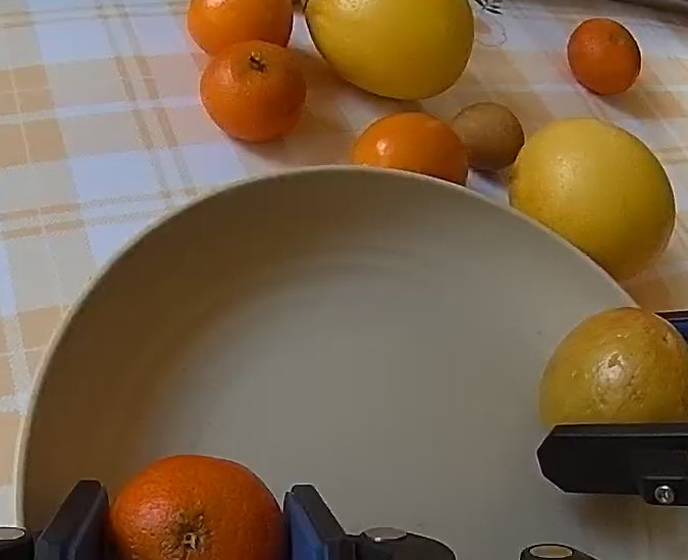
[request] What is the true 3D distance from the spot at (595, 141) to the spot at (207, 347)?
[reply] The distance is about 14.5 cm.
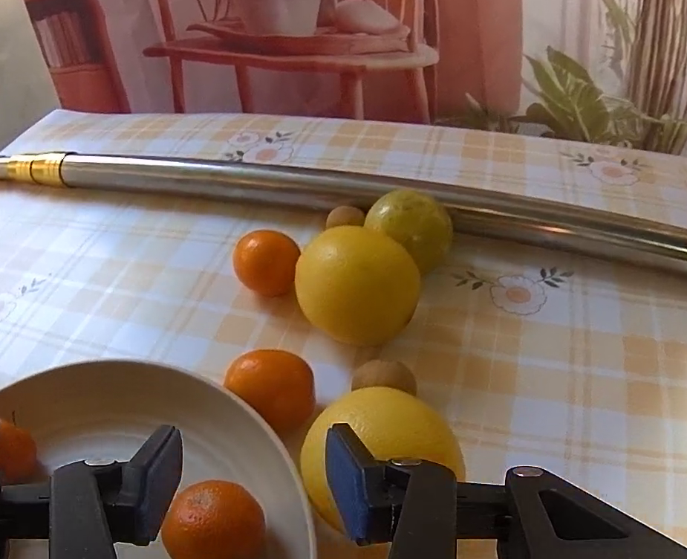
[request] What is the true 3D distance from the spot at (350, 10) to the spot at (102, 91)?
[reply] The distance is about 49.5 cm.
